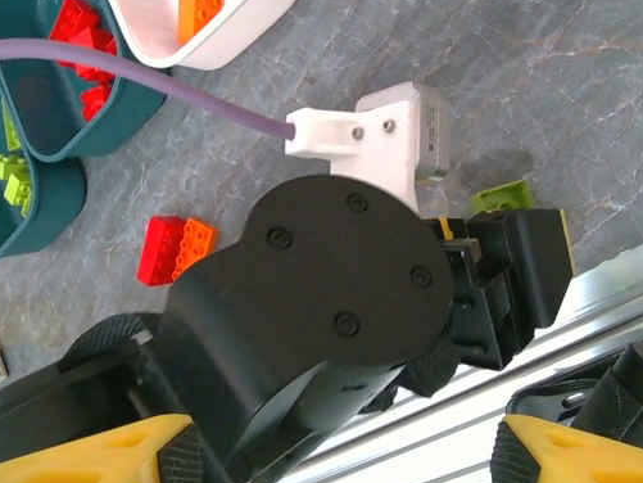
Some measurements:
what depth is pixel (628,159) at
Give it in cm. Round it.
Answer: Roughly 29 cm from the viewpoint.
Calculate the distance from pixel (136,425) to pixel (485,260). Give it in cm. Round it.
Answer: Close to 18 cm.
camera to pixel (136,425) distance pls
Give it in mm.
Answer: About 84 mm.
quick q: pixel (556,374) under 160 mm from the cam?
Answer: no
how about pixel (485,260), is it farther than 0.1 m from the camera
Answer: yes
